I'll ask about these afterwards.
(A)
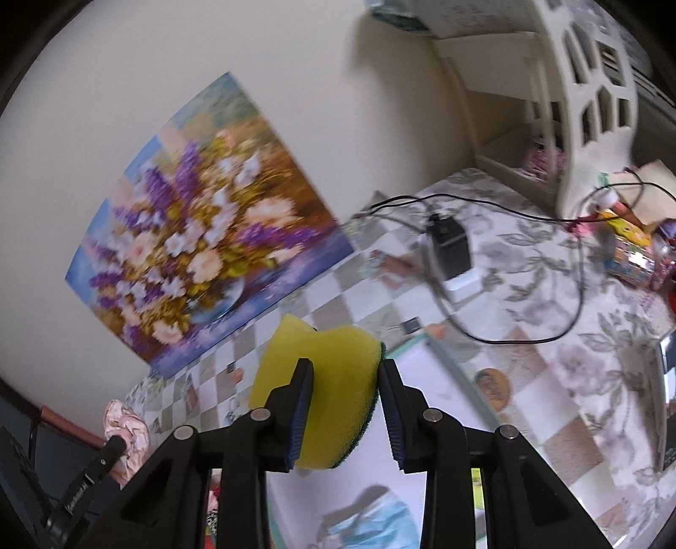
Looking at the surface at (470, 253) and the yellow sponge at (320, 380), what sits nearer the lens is the yellow sponge at (320, 380).
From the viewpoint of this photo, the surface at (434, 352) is 29.1 cm away.
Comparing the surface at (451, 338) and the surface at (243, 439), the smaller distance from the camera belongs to the surface at (243, 439).
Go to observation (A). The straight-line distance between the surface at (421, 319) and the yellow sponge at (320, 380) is 24.1 cm.
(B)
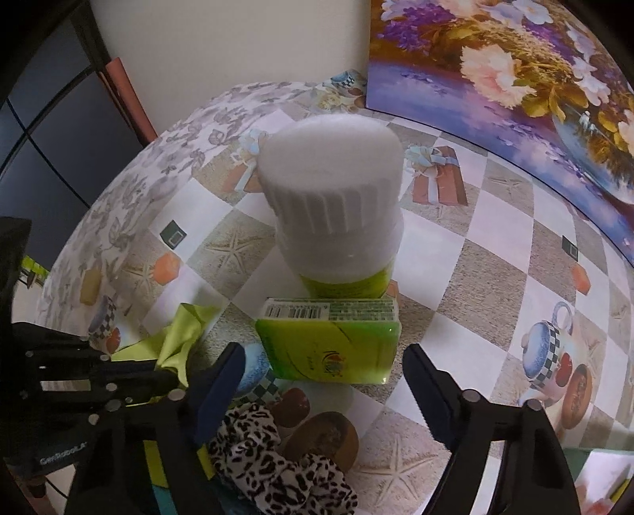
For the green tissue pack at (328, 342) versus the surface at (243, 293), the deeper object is the surface at (243, 293).
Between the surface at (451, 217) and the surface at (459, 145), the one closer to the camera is the surface at (451, 217).
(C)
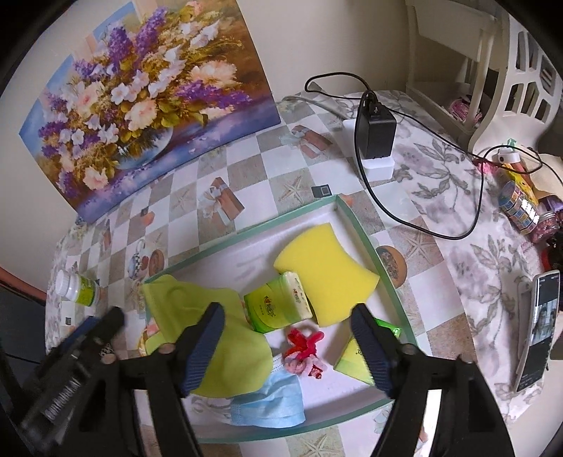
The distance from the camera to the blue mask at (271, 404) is 16.8 cm.
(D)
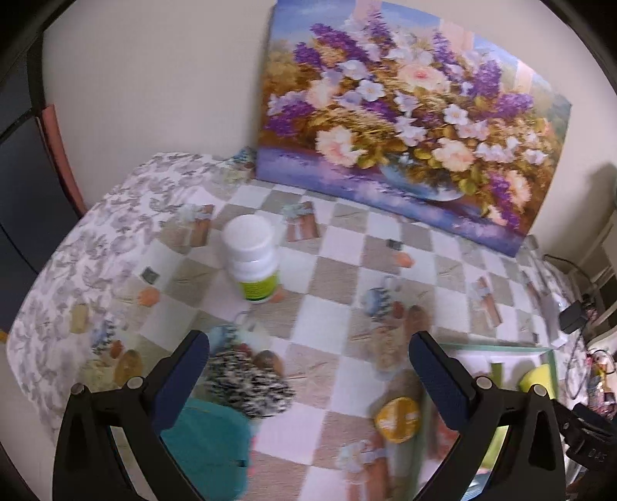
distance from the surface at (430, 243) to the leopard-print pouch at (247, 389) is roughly 36.1 cm
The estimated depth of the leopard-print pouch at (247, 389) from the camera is 18.9 cm.
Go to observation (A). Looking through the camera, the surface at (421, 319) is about 33.0 cm away.
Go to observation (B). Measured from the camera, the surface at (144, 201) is 25.1 cm away.
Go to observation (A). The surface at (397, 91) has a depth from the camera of 36.4 cm.
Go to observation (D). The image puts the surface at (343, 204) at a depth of 41.9 cm.
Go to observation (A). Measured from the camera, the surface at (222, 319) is 49.1 cm away.
